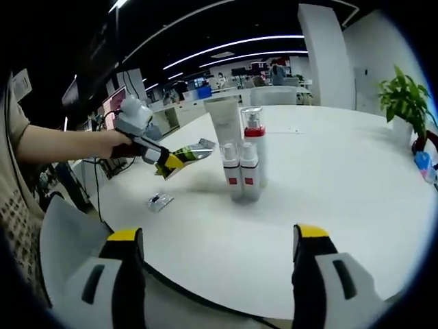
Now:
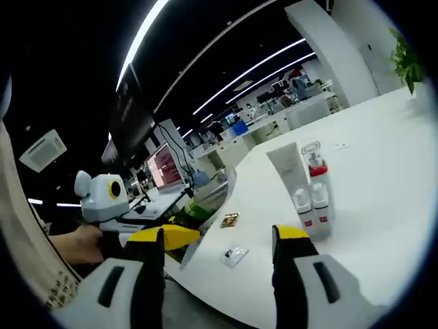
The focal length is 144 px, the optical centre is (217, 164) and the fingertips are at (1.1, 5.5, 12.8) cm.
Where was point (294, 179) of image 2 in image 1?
[227, 133]
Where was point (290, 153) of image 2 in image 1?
[229, 107]
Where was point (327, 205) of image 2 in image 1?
[255, 166]
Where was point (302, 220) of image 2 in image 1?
[226, 175]
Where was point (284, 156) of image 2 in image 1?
[223, 110]
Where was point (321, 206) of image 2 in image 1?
[248, 166]
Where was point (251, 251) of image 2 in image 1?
[176, 199]
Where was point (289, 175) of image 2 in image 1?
[224, 129]
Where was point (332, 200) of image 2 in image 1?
[263, 166]
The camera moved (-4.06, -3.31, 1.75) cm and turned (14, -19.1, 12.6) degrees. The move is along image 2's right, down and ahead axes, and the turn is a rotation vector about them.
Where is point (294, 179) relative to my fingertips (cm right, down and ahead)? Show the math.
Same point in image 1: (227, 133)
Lens distortion: too large to triangulate
Depth ≈ 24.0 cm
Right of the camera ≈ 14.3 cm
Down from the camera ≈ 2.8 cm
Offset = (right, down, depth) − fingertips = (14.3, 2.8, 24.0) − (1.1, 5.5, 12.8) = (13.2, -2.7, 11.2) cm
Is that point where the fingertips would close? no
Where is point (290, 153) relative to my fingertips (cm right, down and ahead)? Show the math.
Same point in image 1: (229, 107)
Lens distortion: too large to triangulate
Depth ≈ 22.8 cm
Right of the camera ≈ 12.7 cm
Down from the camera ≈ -1.9 cm
Offset = (right, down, depth) − fingertips = (12.7, -1.9, 22.8) − (1.1, 5.5, 12.8) = (11.6, -7.4, 10.0) cm
Is that point where the fingertips would close? no
